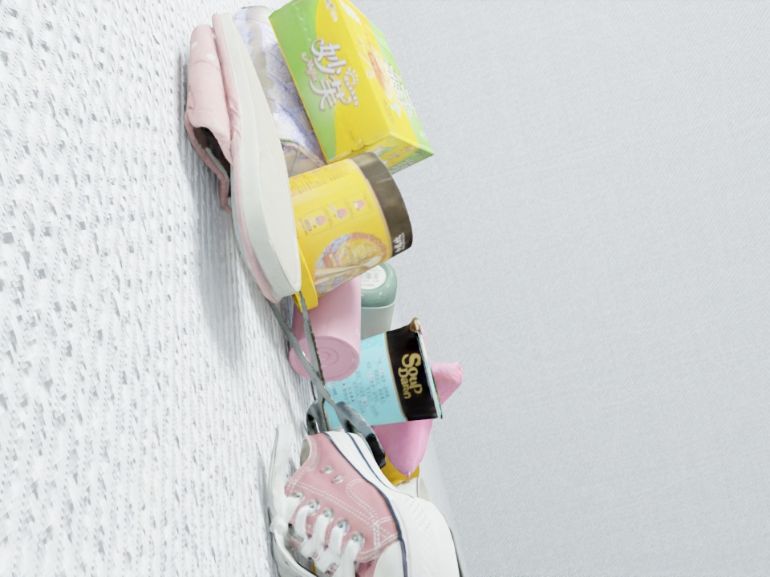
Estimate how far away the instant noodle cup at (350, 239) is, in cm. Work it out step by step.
Opposite edges: (325, 165), (361, 274)
Real size across the line of sight ~ 10.0 cm
Size in the image = sqrt((361 - 325)**2 + (274 - 165)**2) = 115 px
Focal length ~ 740 px
Depth = focal length * real size / size in the image = 740 * 10.0 / 115 = 64.3 cm
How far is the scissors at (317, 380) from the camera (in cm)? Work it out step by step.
Opposite edges: (294, 294), (383, 467)
Real size across the line of sight ~ 16.4 cm
Size in the image = sqrt((383 - 294)**2 + (467 - 294)**2) = 195 px
Depth = focal length * real size / size in the image = 740 * 16.4 / 195 = 62.2 cm
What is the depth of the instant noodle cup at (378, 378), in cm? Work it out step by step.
Opposite edges: (329, 393), (431, 367)
Real size across the line of sight ~ 10.9 cm
Size in the image = sqrt((431 - 329)**2 + (393 - 367)**2) = 105 px
Depth = focal length * real size / size in the image = 740 * 10.9 / 105 = 76.8 cm
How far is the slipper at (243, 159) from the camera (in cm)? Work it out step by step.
Opposite edges: (195, 27), (291, 293)
Real size across the line of sight ~ 21.1 cm
Size in the image = sqrt((291 - 195)**2 + (293 - 27)**2) = 283 px
Depth = focal length * real size / size in the image = 740 * 21.1 / 283 = 55.2 cm
